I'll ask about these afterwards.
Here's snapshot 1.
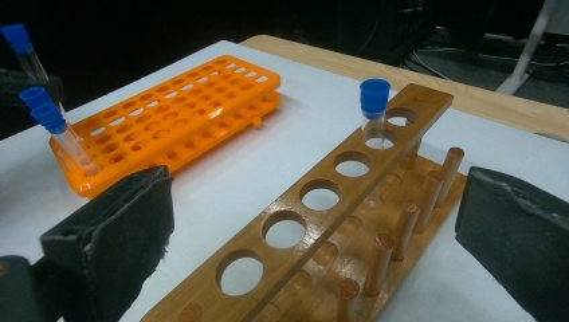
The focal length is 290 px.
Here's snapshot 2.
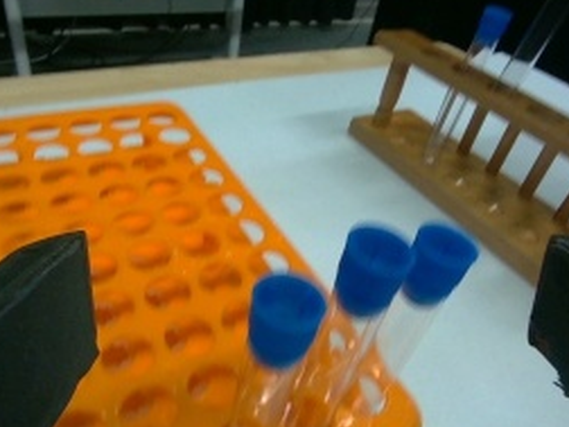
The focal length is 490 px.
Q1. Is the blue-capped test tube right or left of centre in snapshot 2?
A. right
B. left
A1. A.

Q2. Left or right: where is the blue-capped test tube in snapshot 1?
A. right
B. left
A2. B.

